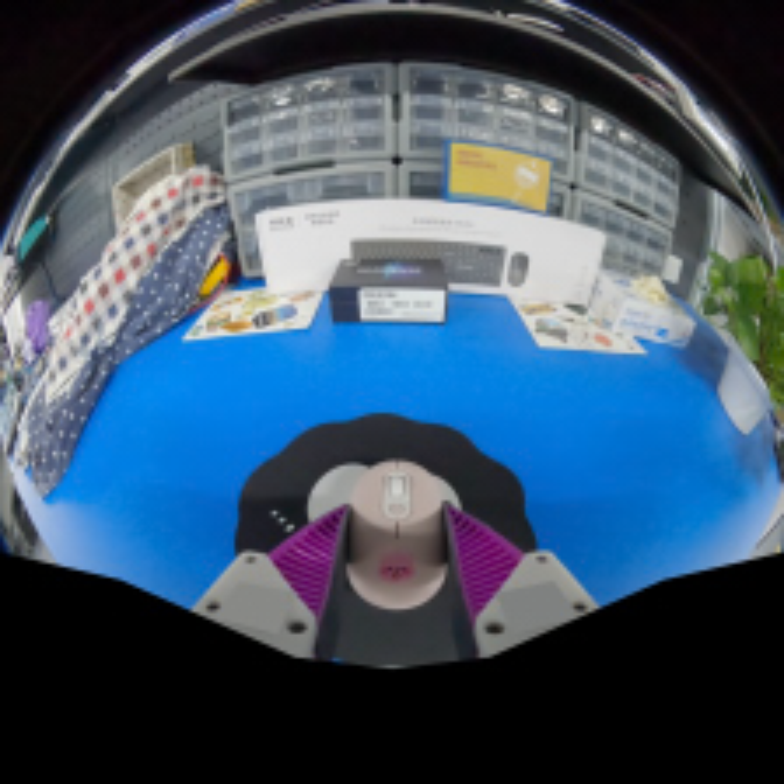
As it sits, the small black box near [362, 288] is 5.5 cm tall.
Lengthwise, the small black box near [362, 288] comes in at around 14.1 cm.
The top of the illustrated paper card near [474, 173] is 22.7 cm above the table.
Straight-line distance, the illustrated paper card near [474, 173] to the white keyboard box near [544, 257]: 16.6 cm.
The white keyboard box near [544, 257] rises 13.5 cm from the table.
